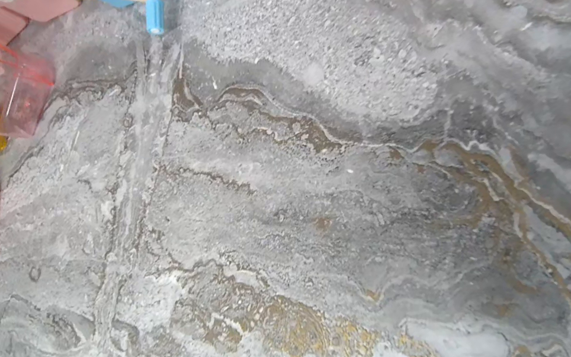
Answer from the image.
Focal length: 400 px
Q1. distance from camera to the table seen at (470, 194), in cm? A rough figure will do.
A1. 17

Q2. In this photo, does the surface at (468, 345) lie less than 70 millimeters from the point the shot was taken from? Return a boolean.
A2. false

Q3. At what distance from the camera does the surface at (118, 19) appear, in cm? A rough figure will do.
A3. 30

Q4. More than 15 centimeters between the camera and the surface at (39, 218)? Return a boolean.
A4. true

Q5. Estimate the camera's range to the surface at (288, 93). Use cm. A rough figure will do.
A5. 22

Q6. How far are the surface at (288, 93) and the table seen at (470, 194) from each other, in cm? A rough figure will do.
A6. 11

